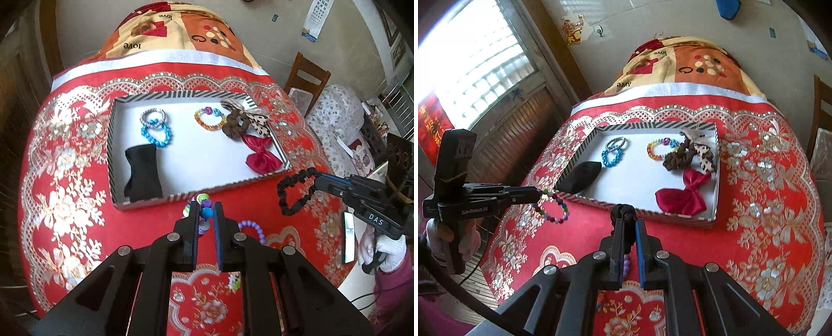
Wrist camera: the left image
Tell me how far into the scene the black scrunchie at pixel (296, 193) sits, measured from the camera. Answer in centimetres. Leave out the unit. 32
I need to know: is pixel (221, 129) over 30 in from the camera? Nope.
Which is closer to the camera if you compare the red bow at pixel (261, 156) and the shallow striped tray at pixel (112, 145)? shallow striped tray
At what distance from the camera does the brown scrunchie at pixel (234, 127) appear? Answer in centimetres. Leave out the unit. 32
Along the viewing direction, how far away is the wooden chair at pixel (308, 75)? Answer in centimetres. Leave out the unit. 77
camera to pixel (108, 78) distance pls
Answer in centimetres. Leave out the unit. 29
